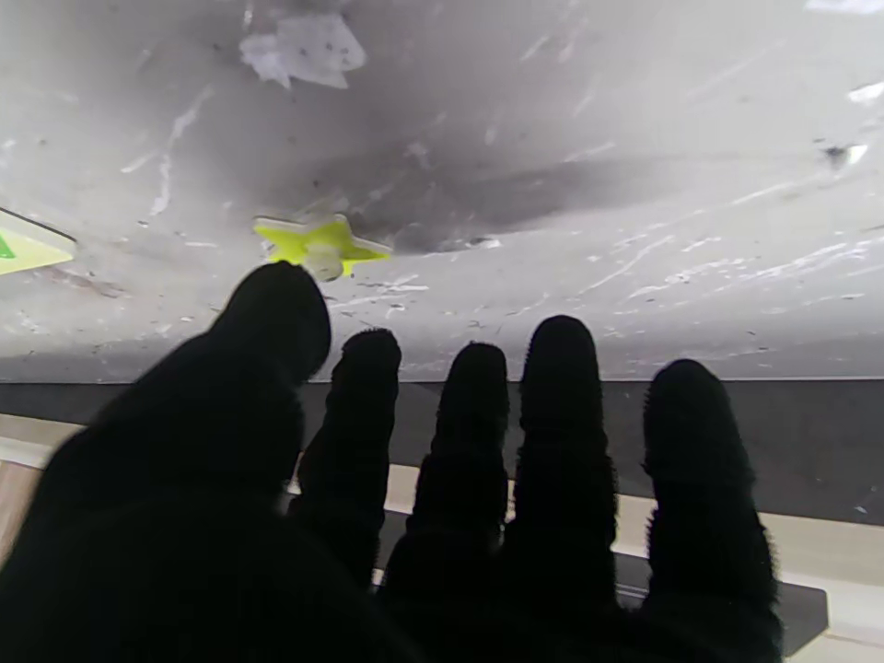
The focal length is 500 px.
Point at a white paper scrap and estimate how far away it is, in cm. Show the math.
Location: (306, 50)
Edges: (239, 50), (364, 50)
Size in pixels = 364 - 239 = 125 px
Actual size ≈ 2.3 cm
Depth = focal length × actual size / size in pixels = 500 × 2.3 / 125 = 9.2 cm
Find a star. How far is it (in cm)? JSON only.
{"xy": [320, 249], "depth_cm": 17.1}
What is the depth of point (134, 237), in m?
0.178
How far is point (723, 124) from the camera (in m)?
0.100
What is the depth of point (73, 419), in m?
0.656
